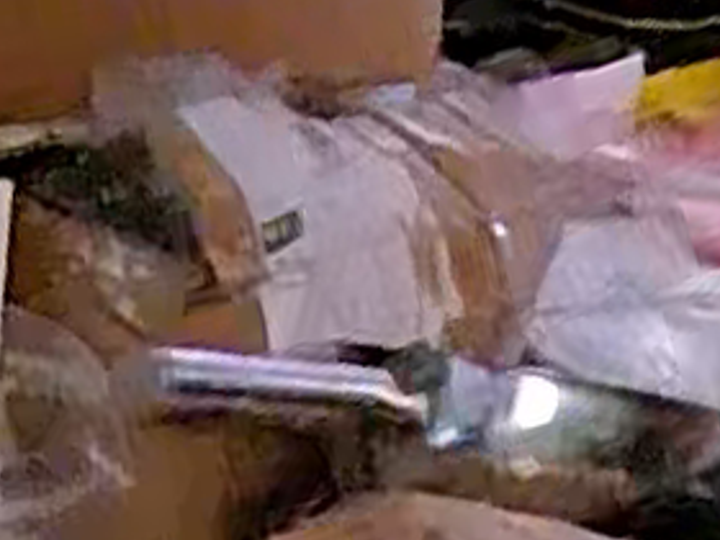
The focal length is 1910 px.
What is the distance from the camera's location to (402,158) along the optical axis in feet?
2.37

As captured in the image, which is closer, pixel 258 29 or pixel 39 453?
pixel 39 453

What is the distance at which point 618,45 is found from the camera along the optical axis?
121.9 cm

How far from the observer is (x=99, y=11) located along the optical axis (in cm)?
84.4

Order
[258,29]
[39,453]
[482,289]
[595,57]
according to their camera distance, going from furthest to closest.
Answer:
[595,57], [258,29], [482,289], [39,453]

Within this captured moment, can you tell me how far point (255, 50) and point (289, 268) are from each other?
266 mm

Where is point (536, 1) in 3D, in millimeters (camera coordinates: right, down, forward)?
(110, -168, 1185)

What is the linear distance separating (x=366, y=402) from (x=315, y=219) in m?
0.12

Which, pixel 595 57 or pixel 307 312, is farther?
pixel 595 57

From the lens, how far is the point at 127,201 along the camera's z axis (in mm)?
656

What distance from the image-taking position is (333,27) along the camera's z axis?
91.8 centimetres

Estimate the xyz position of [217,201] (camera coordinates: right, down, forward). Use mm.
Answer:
(-47, -22, 626)

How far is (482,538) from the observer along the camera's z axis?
51.5 centimetres

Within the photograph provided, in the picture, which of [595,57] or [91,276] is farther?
[595,57]

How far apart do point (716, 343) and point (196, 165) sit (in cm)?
42.2

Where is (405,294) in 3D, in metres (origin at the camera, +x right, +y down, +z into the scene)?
(0.016, 0.009, 0.703)

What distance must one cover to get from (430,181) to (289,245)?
98 mm

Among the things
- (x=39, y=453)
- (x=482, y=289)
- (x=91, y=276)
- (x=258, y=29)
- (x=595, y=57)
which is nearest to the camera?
(x=39, y=453)

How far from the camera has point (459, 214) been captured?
734mm

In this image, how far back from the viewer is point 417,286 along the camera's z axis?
0.71 metres

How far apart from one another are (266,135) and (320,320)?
2.64 inches

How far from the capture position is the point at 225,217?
63.1cm

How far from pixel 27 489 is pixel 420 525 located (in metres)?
0.11
